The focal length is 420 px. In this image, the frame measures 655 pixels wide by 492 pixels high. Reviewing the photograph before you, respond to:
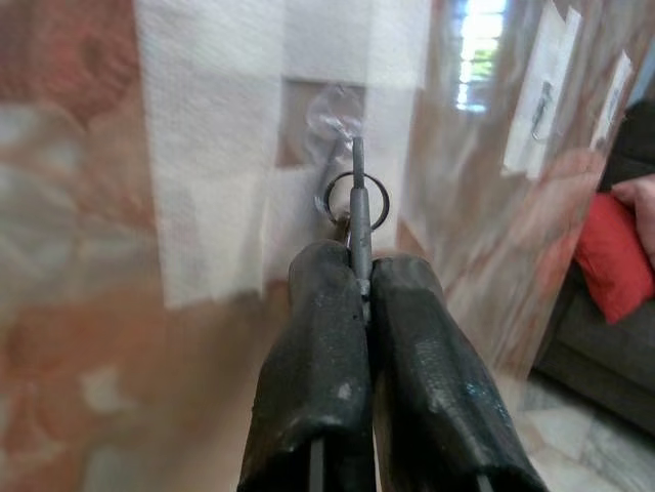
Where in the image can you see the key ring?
[387,200]

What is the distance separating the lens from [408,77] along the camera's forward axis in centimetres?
13.7

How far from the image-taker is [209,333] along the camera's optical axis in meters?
0.109

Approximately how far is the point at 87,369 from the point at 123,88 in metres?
0.058

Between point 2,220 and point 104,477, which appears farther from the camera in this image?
point 104,477

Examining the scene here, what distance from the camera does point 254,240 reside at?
0.360ft

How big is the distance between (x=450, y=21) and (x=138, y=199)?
12.3 cm

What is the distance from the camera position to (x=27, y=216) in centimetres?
7.0

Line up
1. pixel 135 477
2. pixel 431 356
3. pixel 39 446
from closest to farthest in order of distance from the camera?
pixel 431 356, pixel 39 446, pixel 135 477

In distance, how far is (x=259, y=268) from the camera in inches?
4.49

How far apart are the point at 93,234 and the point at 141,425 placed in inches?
2.09

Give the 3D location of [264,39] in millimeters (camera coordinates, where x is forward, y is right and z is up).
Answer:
(93, -15, 45)

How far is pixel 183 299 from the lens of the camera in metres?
0.100

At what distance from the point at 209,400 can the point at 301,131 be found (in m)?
0.079

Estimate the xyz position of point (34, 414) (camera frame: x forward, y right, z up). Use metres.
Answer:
(0.083, -0.059, -0.034)

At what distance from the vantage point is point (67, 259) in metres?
0.077

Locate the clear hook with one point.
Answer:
(341, 108)

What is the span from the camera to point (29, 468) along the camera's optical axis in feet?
0.283

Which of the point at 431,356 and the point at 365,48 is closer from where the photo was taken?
the point at 431,356
